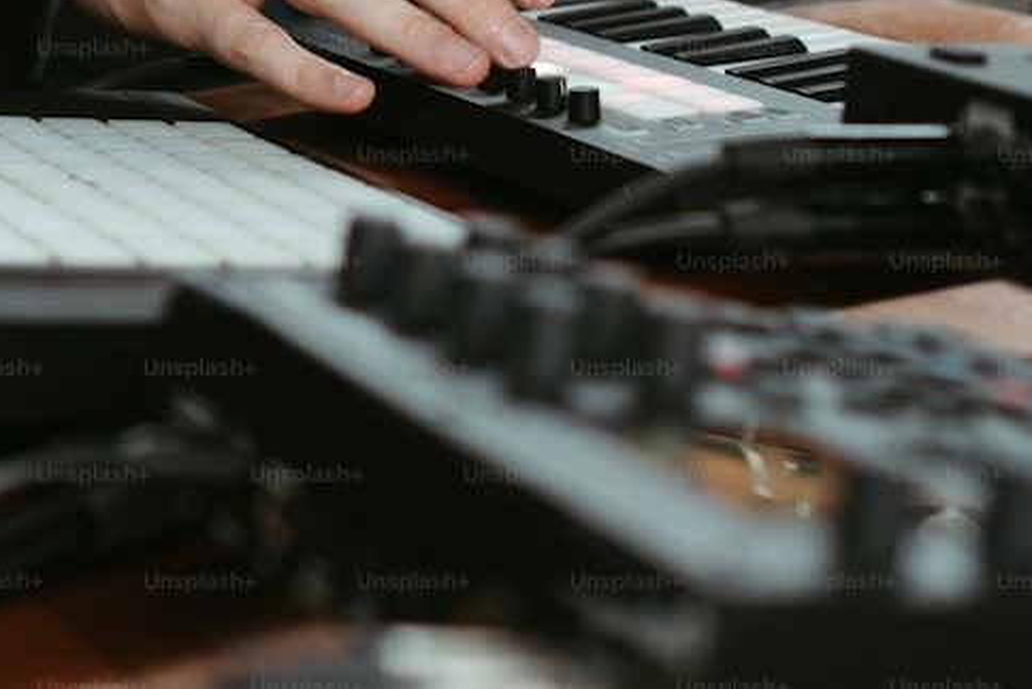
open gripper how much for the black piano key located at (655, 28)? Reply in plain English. Close to 0.4 inches.
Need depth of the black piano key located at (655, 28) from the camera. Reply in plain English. The black piano key located at (655, 28) sits about 47.1 inches away.
